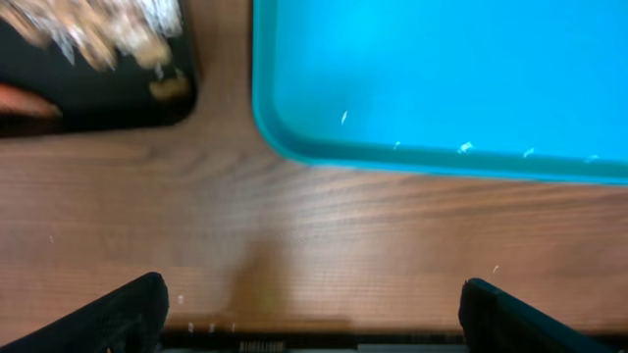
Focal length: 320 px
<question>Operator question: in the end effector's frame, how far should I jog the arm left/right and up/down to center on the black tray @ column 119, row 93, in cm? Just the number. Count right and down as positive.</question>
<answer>(-13.9, -2.7)</answer>
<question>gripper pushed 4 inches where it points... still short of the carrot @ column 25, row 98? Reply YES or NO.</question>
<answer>YES</answer>
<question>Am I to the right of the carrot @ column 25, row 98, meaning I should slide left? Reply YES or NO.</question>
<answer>YES</answer>
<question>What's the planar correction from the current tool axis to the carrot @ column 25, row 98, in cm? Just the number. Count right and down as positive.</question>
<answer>(-19.5, -2.6)</answer>
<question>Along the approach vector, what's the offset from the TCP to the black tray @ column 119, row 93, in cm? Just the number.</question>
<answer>15.7</answer>
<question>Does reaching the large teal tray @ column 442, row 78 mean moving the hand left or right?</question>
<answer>right</answer>
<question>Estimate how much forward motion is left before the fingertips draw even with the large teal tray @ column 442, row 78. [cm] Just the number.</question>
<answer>17.5</answer>
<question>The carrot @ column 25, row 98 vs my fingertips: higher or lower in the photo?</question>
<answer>higher</answer>
